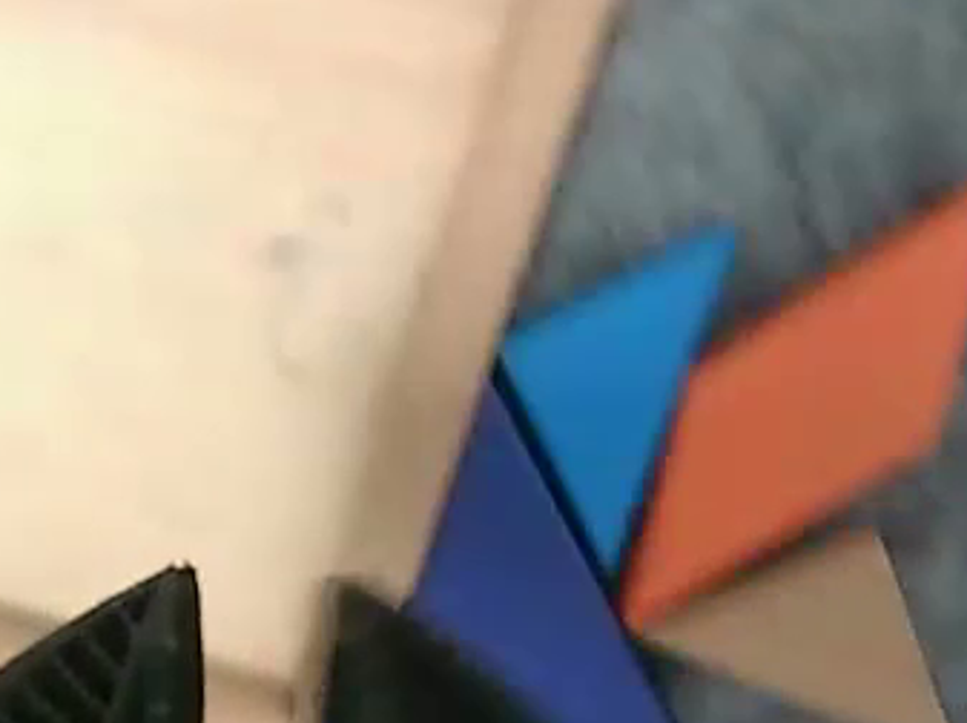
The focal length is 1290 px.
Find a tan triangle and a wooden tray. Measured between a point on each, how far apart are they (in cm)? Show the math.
Tan triangle: at (813, 632), depth ≈ 17.5 cm
Wooden tray: at (24, 150), depth ≈ 16.5 cm
Gap across the image ≈ 12.2 cm
Depth gap = 17.5 − 16.5 = 1.0 cm
Total distance = √(gap across the image² + depth gap²) = √(12.2² + 1.0²) = 12.2 cm
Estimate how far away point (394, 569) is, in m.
0.17
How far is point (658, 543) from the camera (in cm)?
17.5
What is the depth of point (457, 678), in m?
0.11
